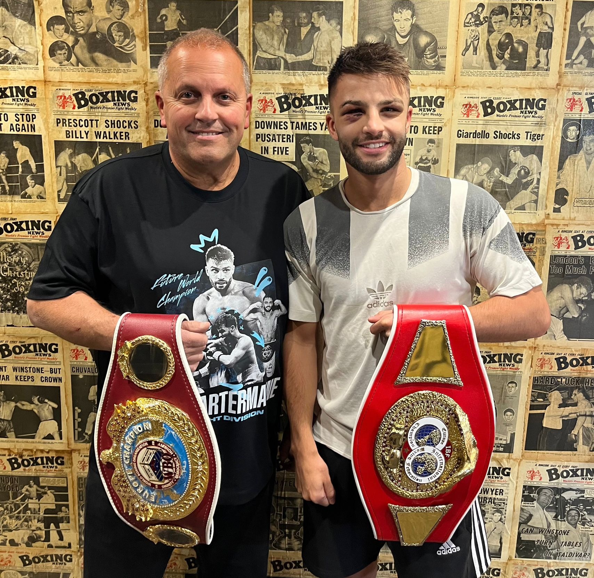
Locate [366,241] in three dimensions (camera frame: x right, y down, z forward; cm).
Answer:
(16, -11, 120)

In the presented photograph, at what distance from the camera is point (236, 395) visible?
1.25m

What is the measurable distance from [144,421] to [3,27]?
48.4 inches

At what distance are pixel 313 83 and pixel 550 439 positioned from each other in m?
1.38

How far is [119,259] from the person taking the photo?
1201mm

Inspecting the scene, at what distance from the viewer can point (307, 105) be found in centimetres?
151

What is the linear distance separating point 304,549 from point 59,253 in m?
0.98

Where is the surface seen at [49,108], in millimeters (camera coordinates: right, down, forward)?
(-741, -541, 1514)

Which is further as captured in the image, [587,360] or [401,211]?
[587,360]

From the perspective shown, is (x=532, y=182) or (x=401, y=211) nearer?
(x=401, y=211)

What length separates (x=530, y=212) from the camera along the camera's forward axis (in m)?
1.55

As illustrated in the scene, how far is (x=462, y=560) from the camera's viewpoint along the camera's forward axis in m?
1.23

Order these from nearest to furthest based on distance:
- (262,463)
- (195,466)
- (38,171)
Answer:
(195,466) → (262,463) → (38,171)

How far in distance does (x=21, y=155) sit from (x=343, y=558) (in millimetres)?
1479

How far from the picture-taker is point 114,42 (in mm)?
1471

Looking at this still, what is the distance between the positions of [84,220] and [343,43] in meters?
0.88

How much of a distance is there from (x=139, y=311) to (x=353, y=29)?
0.99 m

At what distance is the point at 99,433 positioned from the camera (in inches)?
44.9

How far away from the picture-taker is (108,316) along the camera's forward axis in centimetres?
115

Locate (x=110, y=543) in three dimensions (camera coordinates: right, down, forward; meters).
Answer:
(-0.47, 0.64, 1.27)

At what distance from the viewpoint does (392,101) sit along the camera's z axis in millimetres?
1121

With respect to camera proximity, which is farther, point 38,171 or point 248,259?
point 38,171

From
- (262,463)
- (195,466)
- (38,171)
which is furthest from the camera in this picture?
(38,171)
